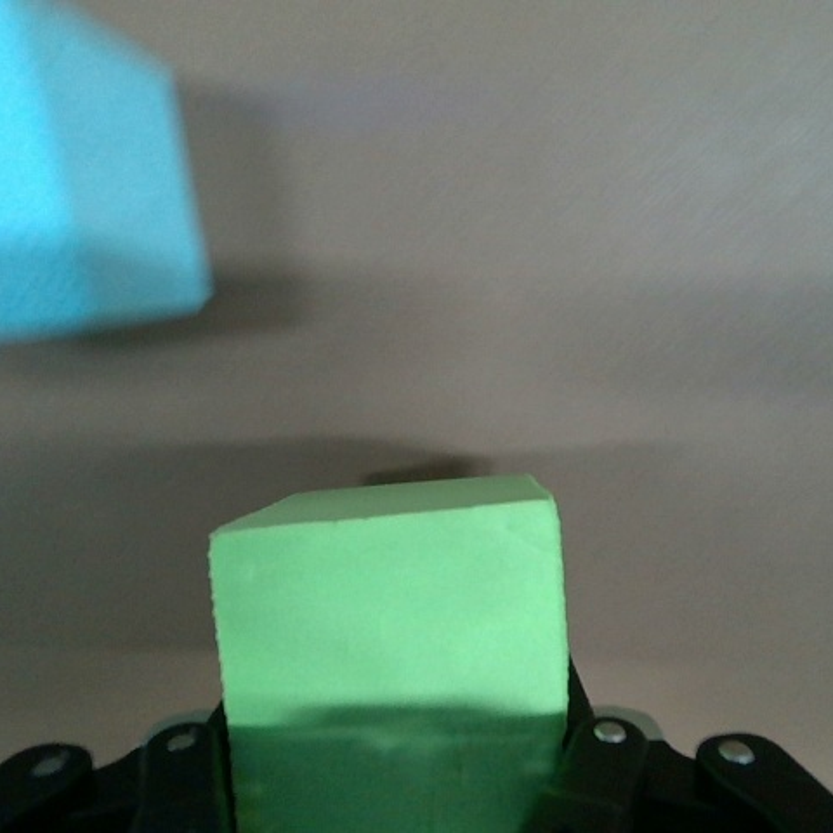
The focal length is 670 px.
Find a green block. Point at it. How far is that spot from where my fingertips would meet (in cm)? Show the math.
Where the fingertips would meet: pixel (414, 663), depth ~ 16.4 cm
Green block: pixel (391, 616), depth ~ 11.3 cm
Ahead = object depth - fingertip depth = 11.3 - 16.4 = -5.1 cm
Right of the fingertips ~ -0.1 cm
Down from the fingertips ~ -2.6 cm
Straight-line distance = sqrt(ahead**2 + right**2 + down**2) = sqrt((-5.1)**2 + (-0.1)**2 + (-2.6)**2) = 5.7 cm
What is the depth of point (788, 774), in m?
0.100
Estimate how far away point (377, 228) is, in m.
0.178
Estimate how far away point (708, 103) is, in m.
0.172
